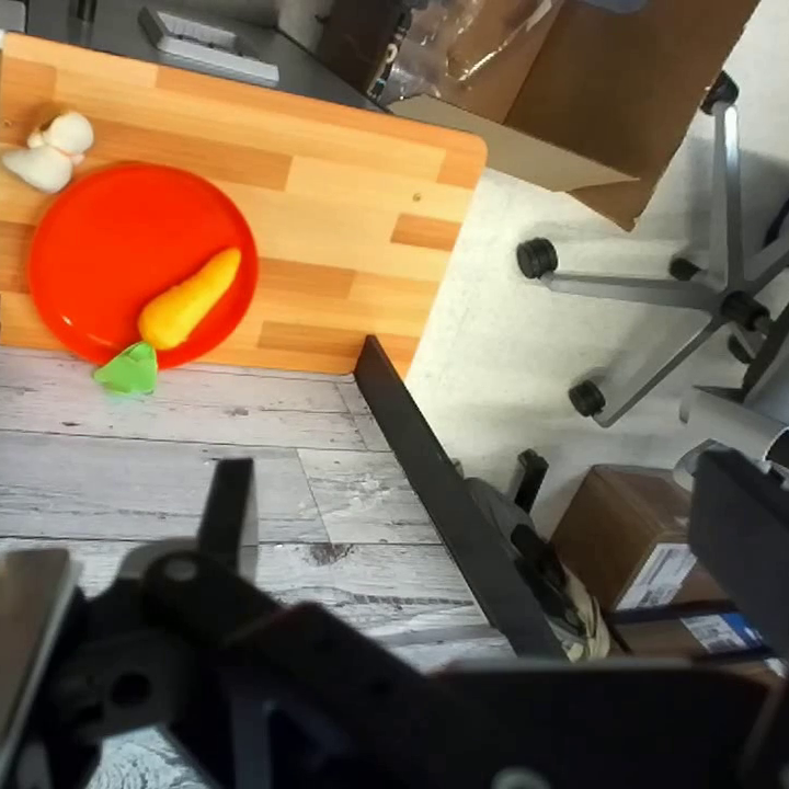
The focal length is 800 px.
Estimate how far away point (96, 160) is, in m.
0.615
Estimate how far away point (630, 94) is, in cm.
94.0
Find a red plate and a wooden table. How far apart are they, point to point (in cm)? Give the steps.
Red plate: pixel (111, 237), depth ≈ 64.5 cm
Wooden table: pixel (352, 197), depth ≈ 68.5 cm
Difference across the image ≈ 19.8 cm
Depth difference = 68.5 − 64.5 = 4.0 cm
Straight-line distance = √(difference across the image² + depth difference²) = √(19.8² + 4.0²) = 20.2 cm
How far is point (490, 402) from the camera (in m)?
1.501
